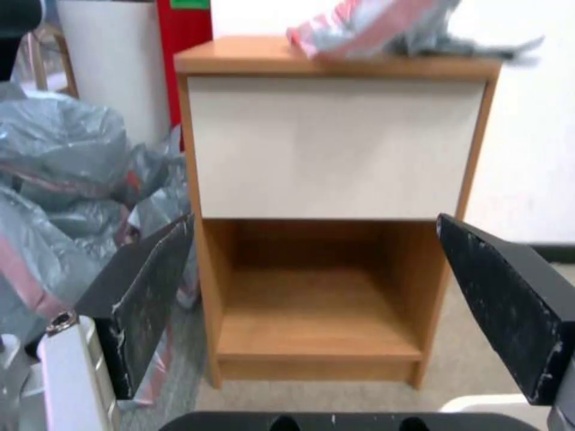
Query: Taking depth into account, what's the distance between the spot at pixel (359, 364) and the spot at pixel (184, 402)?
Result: 323 millimeters
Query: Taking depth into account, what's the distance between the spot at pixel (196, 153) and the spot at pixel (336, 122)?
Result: 178 millimeters
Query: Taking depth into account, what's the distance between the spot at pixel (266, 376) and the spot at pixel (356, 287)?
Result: 236 millimeters
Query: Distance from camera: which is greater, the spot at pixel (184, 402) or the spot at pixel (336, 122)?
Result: the spot at pixel (184, 402)
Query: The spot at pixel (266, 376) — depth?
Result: 549 millimeters
